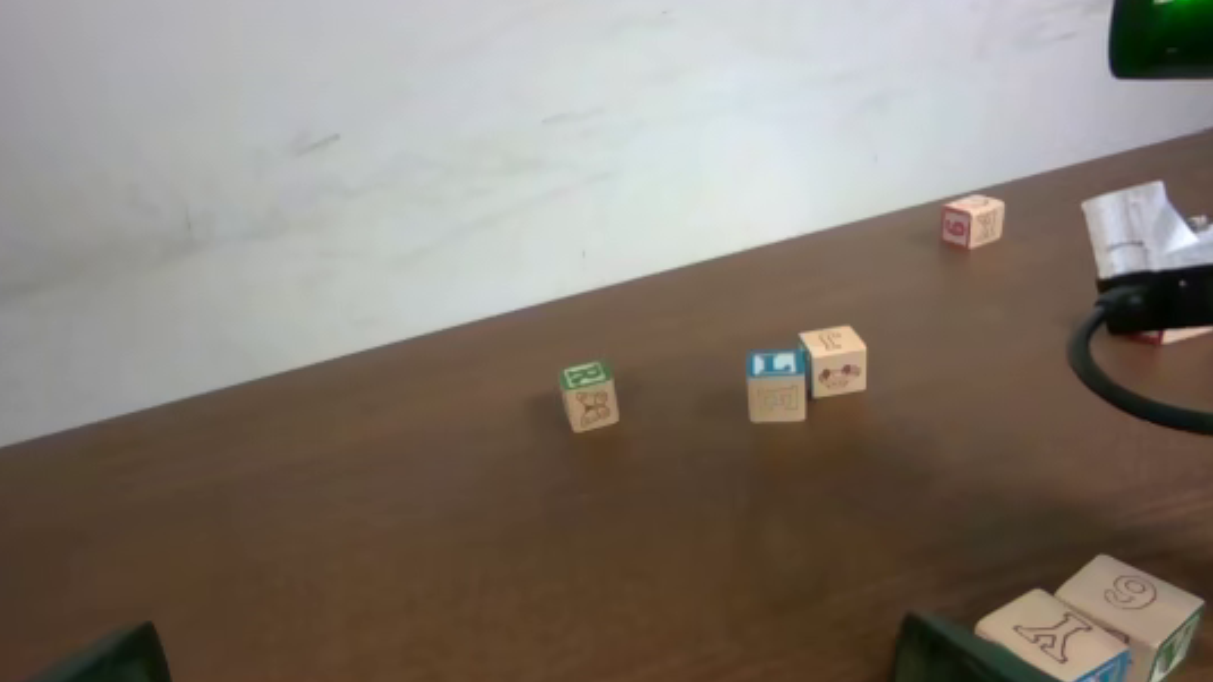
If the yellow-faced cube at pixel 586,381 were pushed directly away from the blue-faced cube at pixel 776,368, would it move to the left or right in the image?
Left
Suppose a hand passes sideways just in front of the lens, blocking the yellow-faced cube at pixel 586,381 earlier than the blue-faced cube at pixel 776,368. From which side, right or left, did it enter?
Left
